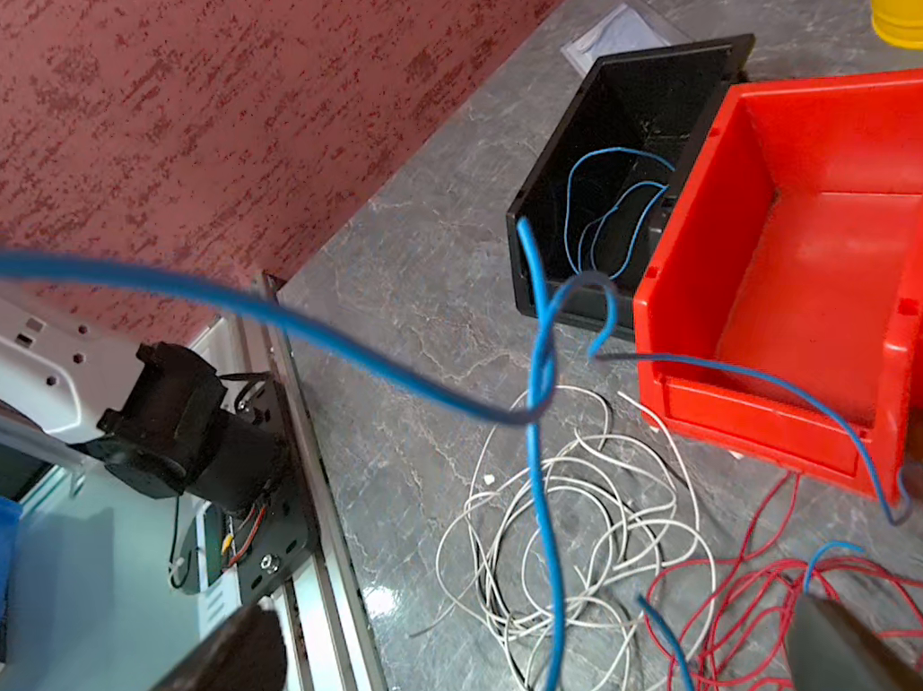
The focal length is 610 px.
What is the two-direction offset between the gripper axis and the black bin at (648, 95), in cm? Leave out the unit. Positive means right and up.

[8.5, 1.3]

how far is the rigid red bin at (792, 281) off the gripper centerline, left or right, in cm? Leave out the unit. Count right as positive.

15.0

please estimate depth for the rigid red bin at (792, 281)
(Unit: cm) Leave out the unit.

34.7

